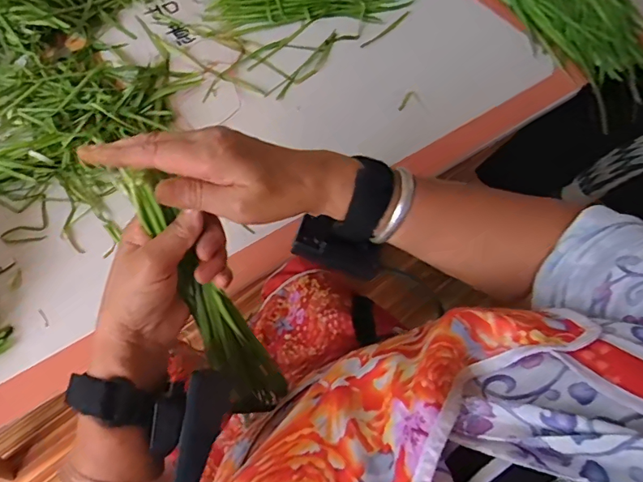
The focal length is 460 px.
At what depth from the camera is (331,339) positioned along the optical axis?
2.153 feet

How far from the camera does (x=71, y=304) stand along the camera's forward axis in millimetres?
416

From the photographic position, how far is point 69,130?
478 millimetres

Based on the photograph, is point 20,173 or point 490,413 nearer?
point 490,413

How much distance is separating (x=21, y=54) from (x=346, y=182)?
0.517 m

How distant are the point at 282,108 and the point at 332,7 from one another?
212 millimetres

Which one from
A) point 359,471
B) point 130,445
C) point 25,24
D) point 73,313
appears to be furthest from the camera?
point 25,24

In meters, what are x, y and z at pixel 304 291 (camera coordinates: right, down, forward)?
(-0.033, 0.077, 0.719)

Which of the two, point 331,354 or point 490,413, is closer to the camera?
point 490,413

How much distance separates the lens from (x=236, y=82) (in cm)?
58.6

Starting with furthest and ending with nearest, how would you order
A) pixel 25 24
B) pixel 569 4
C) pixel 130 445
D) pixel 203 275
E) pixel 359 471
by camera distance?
pixel 569 4, pixel 25 24, pixel 203 275, pixel 130 445, pixel 359 471

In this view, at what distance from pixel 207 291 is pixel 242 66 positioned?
0.384 metres

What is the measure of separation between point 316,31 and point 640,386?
0.573 m

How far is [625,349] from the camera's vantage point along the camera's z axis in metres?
0.264

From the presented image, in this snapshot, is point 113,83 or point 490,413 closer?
point 490,413

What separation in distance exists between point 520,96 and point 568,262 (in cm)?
51.3

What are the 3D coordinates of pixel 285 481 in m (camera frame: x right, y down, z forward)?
(-0.022, 0.129, 0.254)

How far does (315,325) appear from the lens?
0.680 m

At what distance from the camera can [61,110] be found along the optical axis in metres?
0.495

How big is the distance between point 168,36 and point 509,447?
61.8cm

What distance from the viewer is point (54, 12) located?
54.2 cm

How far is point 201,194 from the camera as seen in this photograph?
290 millimetres

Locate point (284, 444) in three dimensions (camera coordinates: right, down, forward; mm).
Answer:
(-25, 122, 282)
